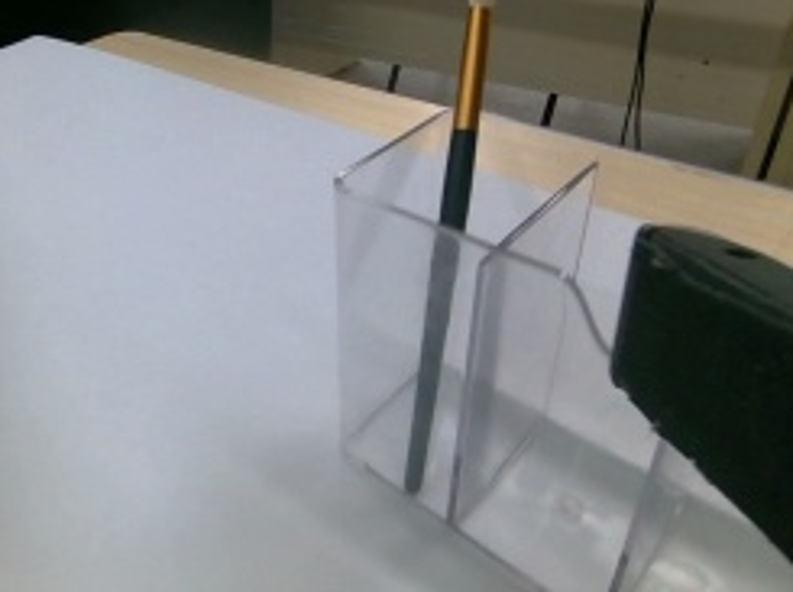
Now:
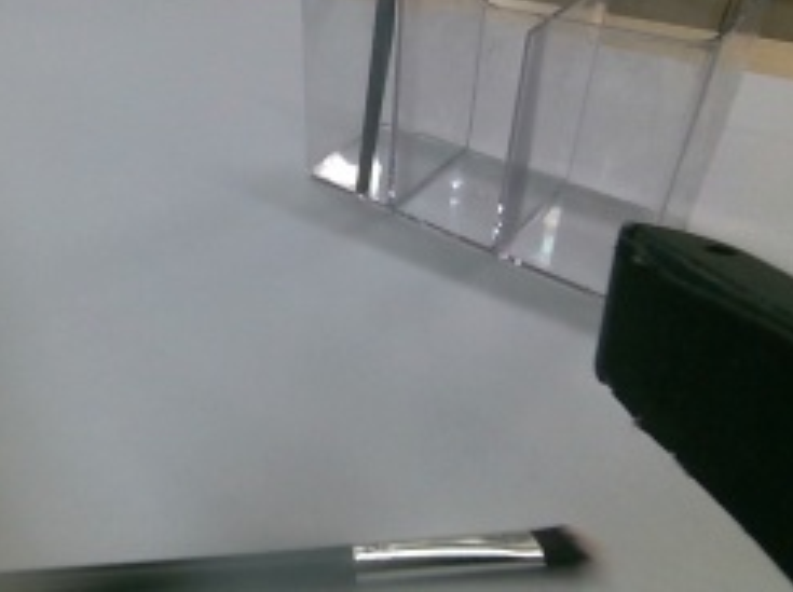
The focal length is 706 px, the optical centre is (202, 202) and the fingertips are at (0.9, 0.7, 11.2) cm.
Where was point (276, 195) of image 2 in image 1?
[300, 482]
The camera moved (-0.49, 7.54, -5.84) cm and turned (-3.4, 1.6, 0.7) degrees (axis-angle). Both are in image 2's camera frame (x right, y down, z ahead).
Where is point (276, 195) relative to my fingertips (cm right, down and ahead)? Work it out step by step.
Match in image 1: (300, 482)
Lens distortion: small
Without the rotation = (300, 482) rotated by (3.4, -1.6, -0.7) degrees = (281, 433)
Shift in y = 433 - 195 = 238 px
Pixels from centre = 433 - 202 = 231 px
Depth = (focal length * move down - pixels from centre * move ahead) / shift = (706 * 7.54 - 231 * (-5.84)) / 238 = (5323.24 - (-1349.04)) / 238 = 6672.28 / 238 = 28.0 cm
Right of the camera = (x - centre x) * depth / focal length = (276 - 202) * 28.0 / 706 = 2.9 cm
Down from the camera = (y - centre y) * depth / focal length = (195 - 202) * 28.0 / 706 = -0.3 cm
Offset = (right, down, depth) - fingertips = (2.9, -0.3, 28.0) - (0.9, 0.7, 11.2) = (2.0, -1.0, 16.8) cm
Between the fingers? no
